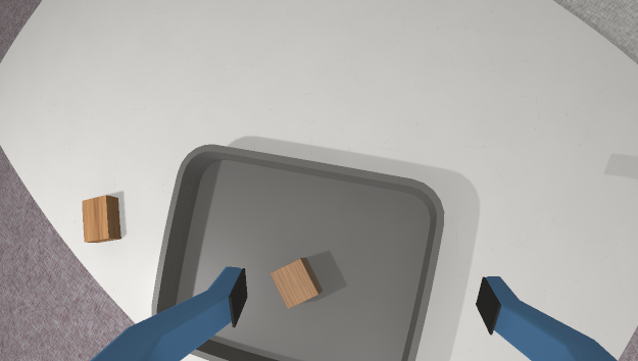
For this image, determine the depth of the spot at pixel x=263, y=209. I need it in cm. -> 39.4 cm from the camera.
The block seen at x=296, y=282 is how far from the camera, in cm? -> 34.5 cm or so.
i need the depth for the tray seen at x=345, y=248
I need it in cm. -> That's 37.4 cm.
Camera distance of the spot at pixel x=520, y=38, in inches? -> The spot at pixel x=520, y=38 sits about 15.3 in away.
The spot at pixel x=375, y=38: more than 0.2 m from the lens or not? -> yes
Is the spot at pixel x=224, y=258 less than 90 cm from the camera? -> yes
